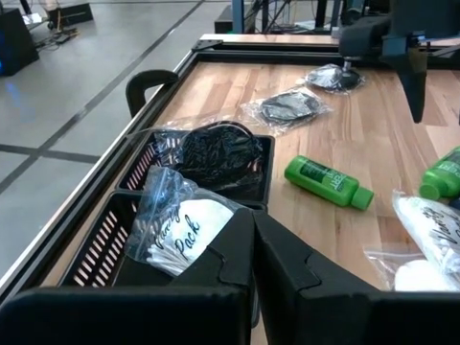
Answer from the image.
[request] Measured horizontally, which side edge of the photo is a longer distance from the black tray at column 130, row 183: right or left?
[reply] right
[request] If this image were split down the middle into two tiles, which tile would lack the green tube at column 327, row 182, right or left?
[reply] left
